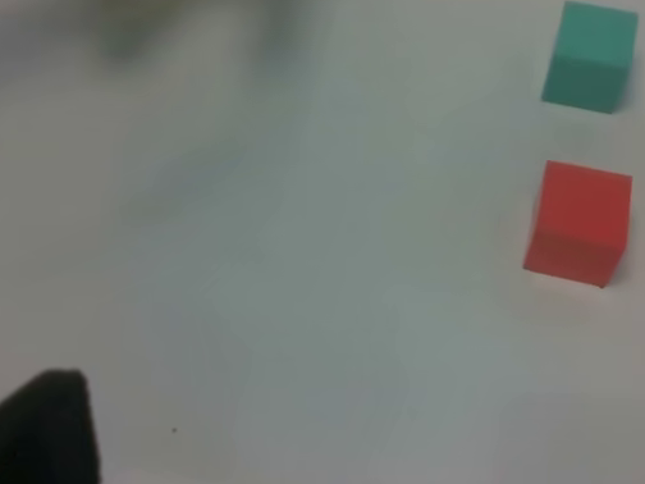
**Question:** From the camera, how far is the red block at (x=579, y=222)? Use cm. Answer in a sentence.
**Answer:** Looking through the camera, the red block at (x=579, y=222) is about 34.9 cm away.

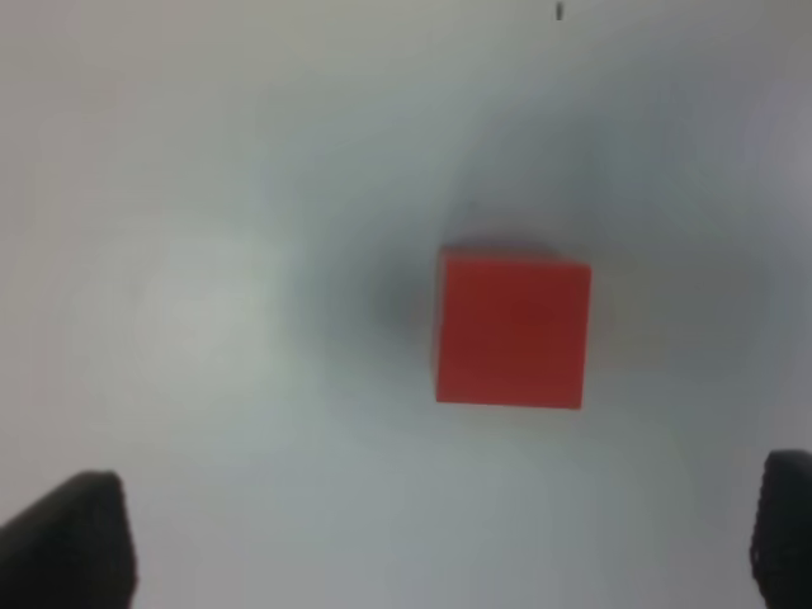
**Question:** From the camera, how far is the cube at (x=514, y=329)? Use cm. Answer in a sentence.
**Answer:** Looking through the camera, the cube at (x=514, y=329) is about 20.0 cm away.

